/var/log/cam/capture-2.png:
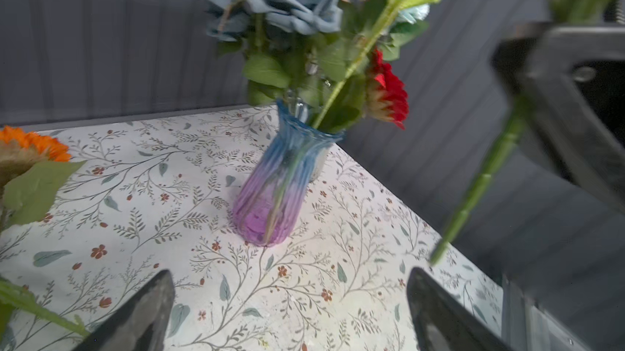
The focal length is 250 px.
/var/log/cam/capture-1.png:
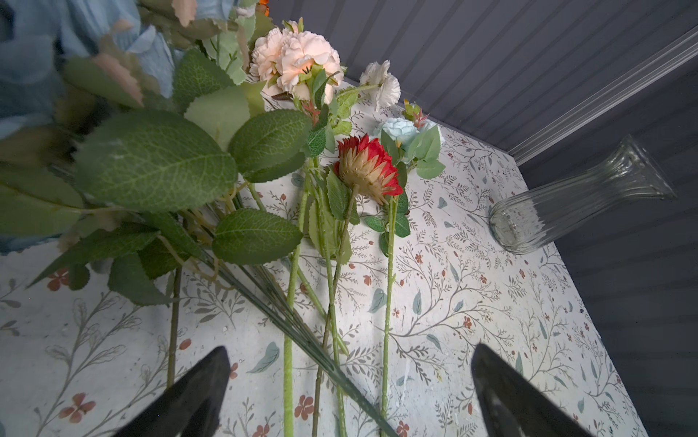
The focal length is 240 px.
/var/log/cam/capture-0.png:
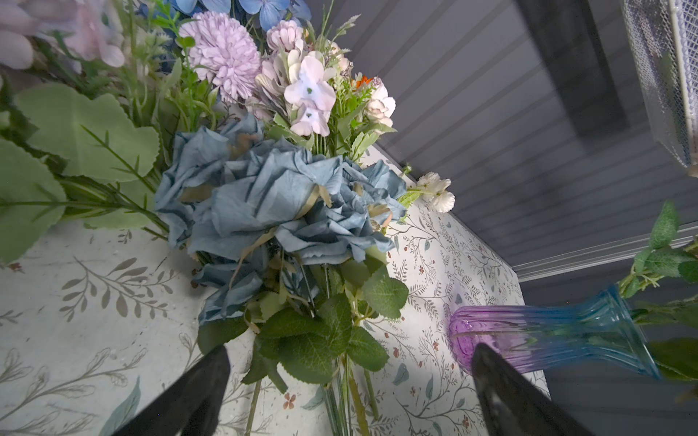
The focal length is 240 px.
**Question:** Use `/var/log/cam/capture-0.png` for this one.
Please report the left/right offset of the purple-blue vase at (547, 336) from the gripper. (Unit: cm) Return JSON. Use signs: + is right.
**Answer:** {"right_cm": 26.5}

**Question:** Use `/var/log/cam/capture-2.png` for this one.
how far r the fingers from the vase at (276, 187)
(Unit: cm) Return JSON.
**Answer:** {"result_cm": 24.9}

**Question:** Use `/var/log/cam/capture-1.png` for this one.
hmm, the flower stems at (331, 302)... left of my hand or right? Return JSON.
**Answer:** {"result": "left"}

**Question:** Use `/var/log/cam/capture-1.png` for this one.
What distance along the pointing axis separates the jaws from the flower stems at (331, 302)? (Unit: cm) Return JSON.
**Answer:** {"result_cm": 11.2}

